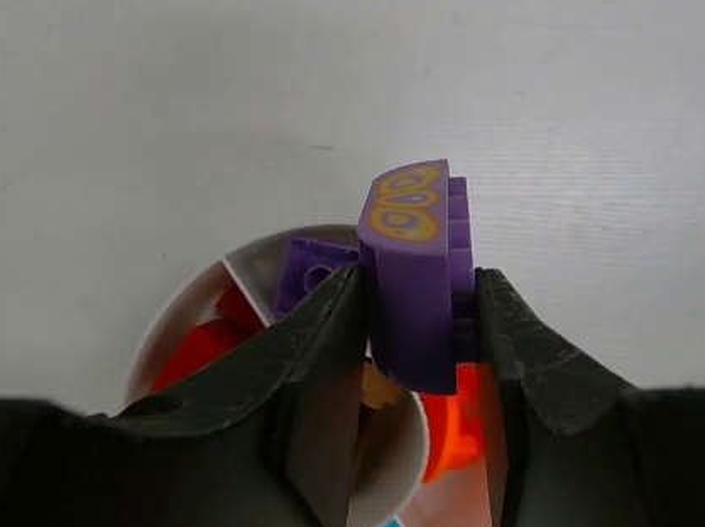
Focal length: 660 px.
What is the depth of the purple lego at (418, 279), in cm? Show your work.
Physical size ≈ 2.0 cm
Edges: (369, 284), (472, 275)
Size in the image = √((472 − 369)² + (284 − 275)²) = 103 px
Depth = focal length × physical size ÷ size in the image = 660 × 2.0 ÷ 103 = 12.8 cm
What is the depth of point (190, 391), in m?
0.080
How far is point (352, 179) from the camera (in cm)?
33.6
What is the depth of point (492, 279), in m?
0.133
